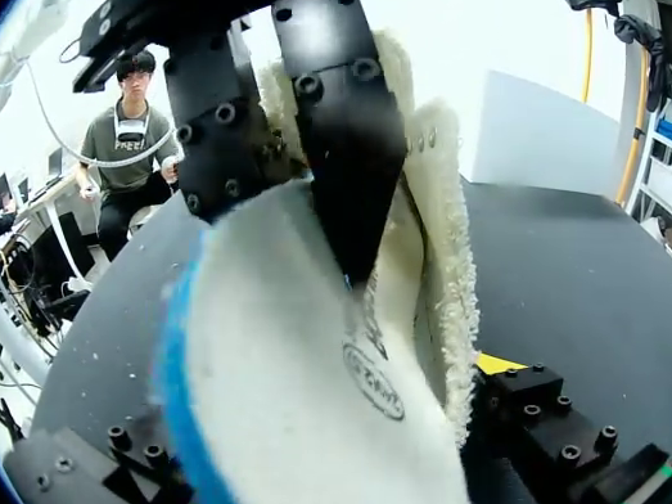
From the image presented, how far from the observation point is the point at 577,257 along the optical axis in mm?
165

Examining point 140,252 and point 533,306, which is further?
point 140,252

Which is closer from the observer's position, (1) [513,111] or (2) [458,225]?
(2) [458,225]

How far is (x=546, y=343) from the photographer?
10.9 centimetres

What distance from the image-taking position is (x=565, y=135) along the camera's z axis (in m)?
0.24

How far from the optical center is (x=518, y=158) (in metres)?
0.26

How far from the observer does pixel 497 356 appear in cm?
11.0

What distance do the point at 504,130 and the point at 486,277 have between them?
0.20 metres

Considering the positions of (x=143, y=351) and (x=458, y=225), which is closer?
(x=458, y=225)

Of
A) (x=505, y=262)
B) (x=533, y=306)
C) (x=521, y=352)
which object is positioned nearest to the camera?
(x=521, y=352)

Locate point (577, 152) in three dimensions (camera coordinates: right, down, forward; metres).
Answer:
(0.332, -0.146, 0.247)

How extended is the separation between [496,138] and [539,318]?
0.22m

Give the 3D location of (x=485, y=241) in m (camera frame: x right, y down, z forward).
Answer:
(0.116, -0.009, 0.190)

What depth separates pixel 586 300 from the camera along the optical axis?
0.416 ft

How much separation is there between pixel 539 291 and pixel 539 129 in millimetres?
231

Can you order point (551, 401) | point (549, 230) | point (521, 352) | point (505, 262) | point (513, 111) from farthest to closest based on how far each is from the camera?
1. point (513, 111)
2. point (549, 230)
3. point (505, 262)
4. point (521, 352)
5. point (551, 401)

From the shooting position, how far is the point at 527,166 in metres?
0.27

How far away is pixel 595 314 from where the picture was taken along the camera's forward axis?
0.12 metres

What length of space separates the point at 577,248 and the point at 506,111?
17.0cm

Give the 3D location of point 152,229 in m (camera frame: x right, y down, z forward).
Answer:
(-0.195, -0.024, 0.238)

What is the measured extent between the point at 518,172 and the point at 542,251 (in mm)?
153

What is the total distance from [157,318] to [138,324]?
1.7cm

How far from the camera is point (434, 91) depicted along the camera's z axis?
1.154 feet
